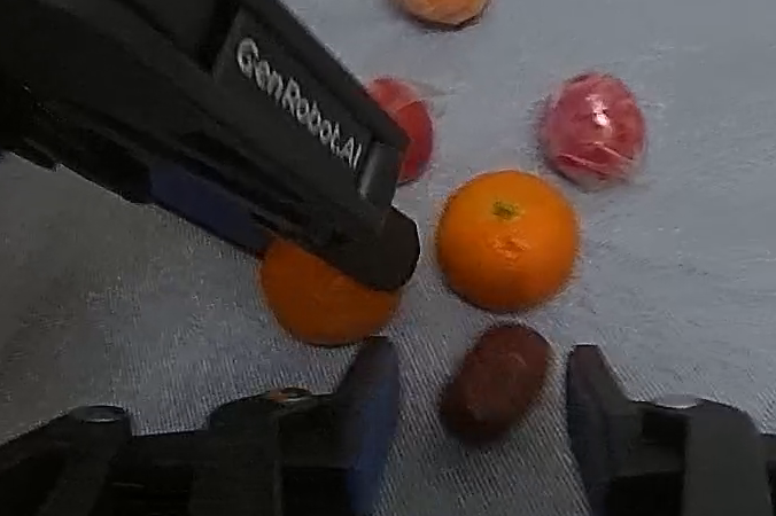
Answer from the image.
[request] For grasp planning: is the width of the red fruit @ (x=589, y=119) less than 1 centimeter?
[reply] no
[request] Ignoring left and right, is the orange @ (x=505, y=227) up or down from the red fruit @ (x=589, y=119) in the picture?
[reply] down
[request] Is the orange @ (x=505, y=227) narrow enough to fit between the fingers when they open to 2 centimeters?
[reply] no
[request] Which horizontal direction must the orange @ (x=505, y=227) itself travel to be centred in the picture?
[reply] left
